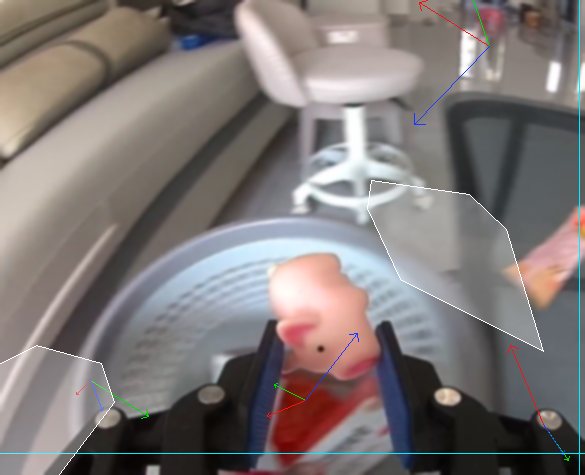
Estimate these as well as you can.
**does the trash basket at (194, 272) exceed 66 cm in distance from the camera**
no

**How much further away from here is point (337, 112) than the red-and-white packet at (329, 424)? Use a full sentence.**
The difference in camera distance, point (337, 112) minus the red-and-white packet at (329, 424), is 76.9 cm.

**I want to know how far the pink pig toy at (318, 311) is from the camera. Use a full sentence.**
The depth of the pink pig toy at (318, 311) is 10.5 cm.

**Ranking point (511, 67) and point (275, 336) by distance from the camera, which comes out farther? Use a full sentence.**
Checking point (511, 67) against point (275, 336), the farther from the camera turns out to be point (511, 67).

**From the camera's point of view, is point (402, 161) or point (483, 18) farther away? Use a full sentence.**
In terms of distance to the camera, between point (483, 18) and point (402, 161) the larger belongs to point (483, 18).

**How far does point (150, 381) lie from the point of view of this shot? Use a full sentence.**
From the viewpoint of this photo, point (150, 381) is 25.3 cm away.

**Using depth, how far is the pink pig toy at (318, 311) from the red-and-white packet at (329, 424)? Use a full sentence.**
The red-and-white packet at (329, 424) lies at a distance from the pink pig toy at (318, 311) of about 19.7 cm.

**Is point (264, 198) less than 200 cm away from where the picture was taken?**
yes

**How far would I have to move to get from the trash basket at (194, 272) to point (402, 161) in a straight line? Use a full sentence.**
Measured point to point, the trash basket at (194, 272) and point (402, 161) are 77.7 cm apart.

